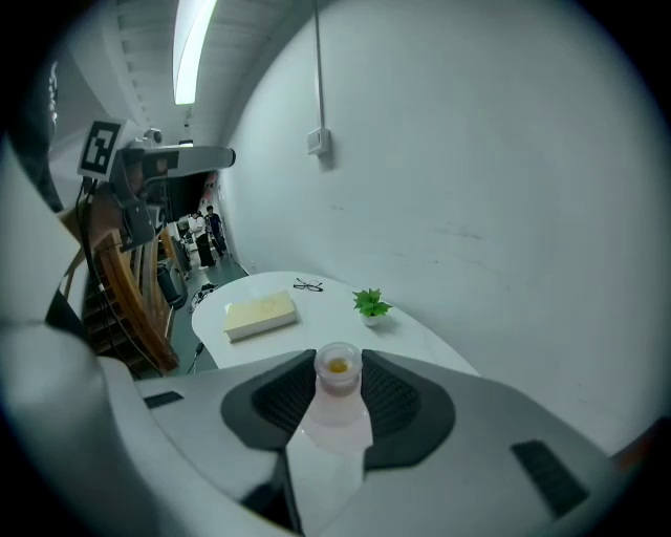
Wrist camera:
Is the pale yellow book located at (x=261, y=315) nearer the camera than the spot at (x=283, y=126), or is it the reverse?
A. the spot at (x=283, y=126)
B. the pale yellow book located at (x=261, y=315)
B
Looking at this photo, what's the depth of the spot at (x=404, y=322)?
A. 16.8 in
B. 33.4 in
A
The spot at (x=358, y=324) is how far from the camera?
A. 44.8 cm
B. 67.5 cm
A
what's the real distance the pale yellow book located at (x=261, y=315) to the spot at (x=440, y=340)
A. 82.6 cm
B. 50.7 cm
B
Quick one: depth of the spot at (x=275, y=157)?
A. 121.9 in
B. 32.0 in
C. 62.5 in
B
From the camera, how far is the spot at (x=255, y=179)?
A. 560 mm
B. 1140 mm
B
